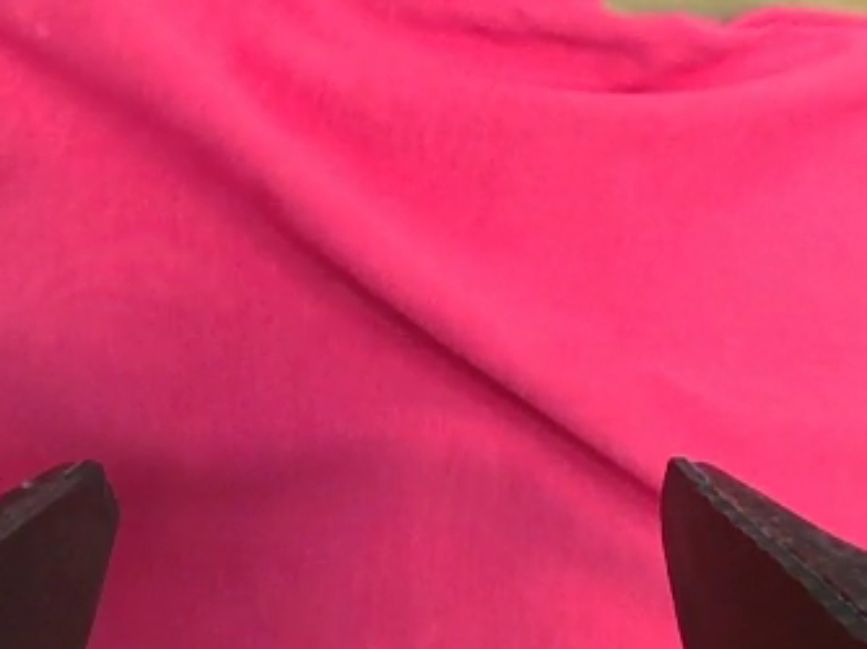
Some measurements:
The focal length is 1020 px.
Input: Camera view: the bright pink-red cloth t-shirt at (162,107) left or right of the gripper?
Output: Left.
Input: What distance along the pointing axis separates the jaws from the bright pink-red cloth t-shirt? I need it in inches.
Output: 3.1 inches.
